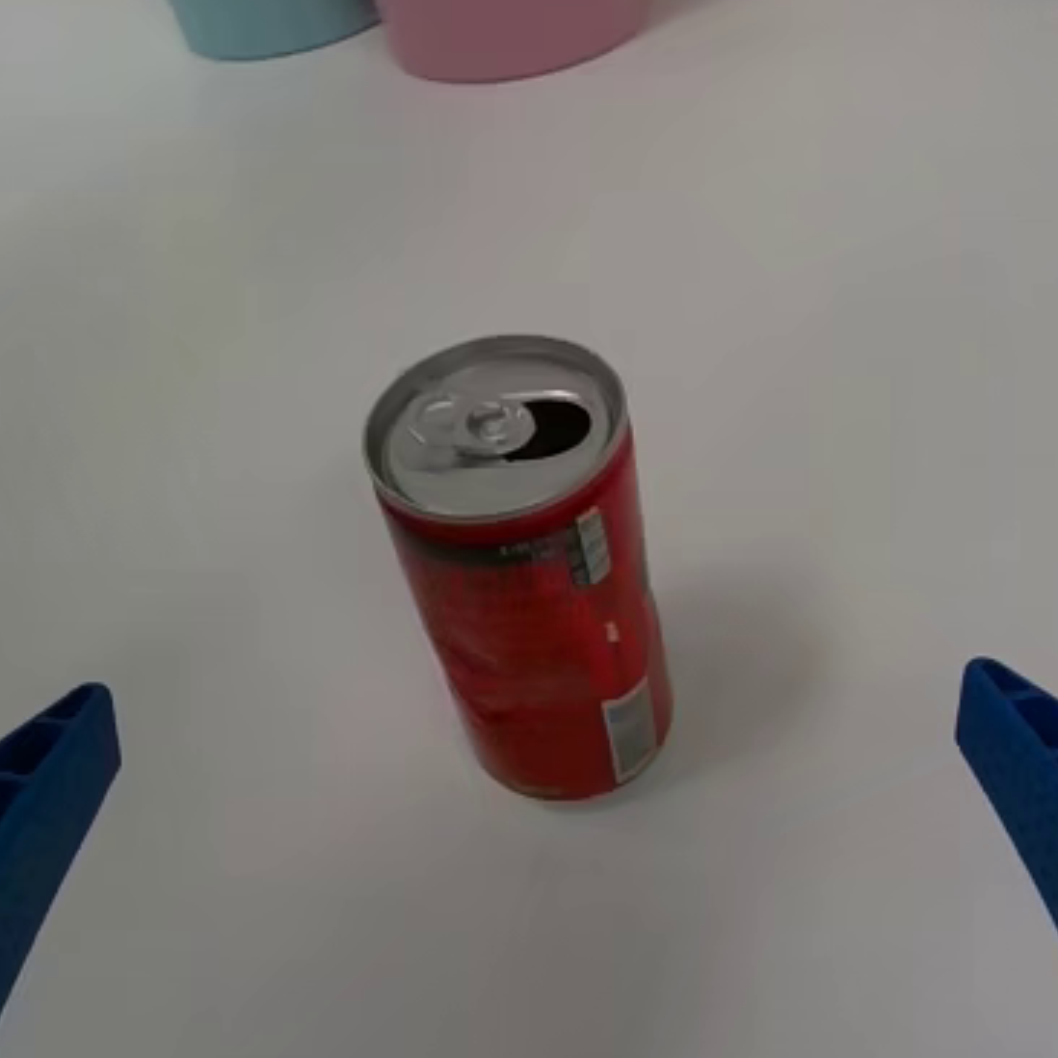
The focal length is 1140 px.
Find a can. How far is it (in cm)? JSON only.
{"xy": [513, 507], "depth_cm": 20.6}
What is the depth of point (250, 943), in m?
0.255
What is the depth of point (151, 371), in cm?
43.5
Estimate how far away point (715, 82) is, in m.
0.543
